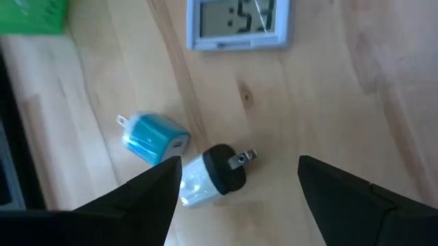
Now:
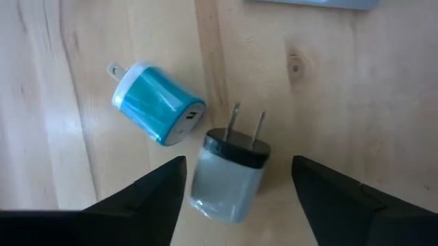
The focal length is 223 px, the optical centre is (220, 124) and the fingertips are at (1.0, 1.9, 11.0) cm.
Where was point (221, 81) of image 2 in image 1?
[197, 114]
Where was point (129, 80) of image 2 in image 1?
[131, 126]
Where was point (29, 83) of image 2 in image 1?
[71, 132]
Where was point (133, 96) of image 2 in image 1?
[135, 136]
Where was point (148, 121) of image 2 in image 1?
[146, 154]
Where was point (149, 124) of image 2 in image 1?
[147, 156]
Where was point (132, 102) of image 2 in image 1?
[135, 141]
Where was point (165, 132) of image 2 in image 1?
[157, 160]
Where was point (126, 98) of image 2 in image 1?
[131, 138]
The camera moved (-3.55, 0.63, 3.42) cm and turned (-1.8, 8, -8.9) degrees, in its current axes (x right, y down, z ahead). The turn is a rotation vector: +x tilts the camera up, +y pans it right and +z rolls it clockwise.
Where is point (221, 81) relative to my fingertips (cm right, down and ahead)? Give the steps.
Match in image 1: (197, 114)
Lens distortion: small
Without the rotation = (197, 114) rotated by (1.8, -8, 8.9) degrees = (167, 101)
Disparity in x = 167 − 221 = -54 px
Pixels from centre = 167 − 220 = -53 px
Depth = (focal length × move right − pixels from centre × move ahead) ÷ disparity = (223 × (-3.55) − (-53) × 3.42) ÷ (-54) = (-791.65 − (-181.26)) ÷ (-54) = -610.39 ÷ (-54) = 11.3 cm
Right of the camera = (x − centre x) × depth ÷ focal length = (221 − 220) × 11.3 ÷ 223 = 0.1 cm
Down from the camera = (y − centre y) × depth ÷ focal length = (81 − 124) × 11.3 ÷ 223 = -2.2 cm
From the fingertips = (right, down, depth) − fingertips = (0.1, -2.2, 11.3) − (1.0, 1.9, 11.0) = (-0.9, -4.1, 0.3) cm
Between the fingers? no
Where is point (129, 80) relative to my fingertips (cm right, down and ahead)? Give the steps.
Match in image 1: (131, 126)
Lens distortion: small
Without the rotation = (131, 126) rotated by (1.8, -8, 8.9) degrees = (94, 102)
Disparity in x = 94 − 129 = -35 px
Pixels from centre = 94 − 220 = -126 px
Depth = (focal length × move right − pixels from centre × move ahead) ÷ disparity = (223 × (-3.55) − (-126) × 3.42) ÷ (-35) = (-791.65 − (-430.92)) ÷ (-35) = -360.73 ÷ (-35) = 10.3 cm
Right of the camera = (x − centre x) × depth ÷ focal length = (129 − 220) × 10.3 ÷ 223 = -4.2 cm
Down from the camera = (y − centre y) × depth ÷ focal length = (80 − 124) × 10.3 ÷ 223 = -2.0 cm
From the fingertips = (right, down, depth) − fingertips = (-4.2, -2.0, 10.3) − (1.0, 1.9, 11.0) = (-5.2, -3.9, -0.7) cm
Between the fingers? no
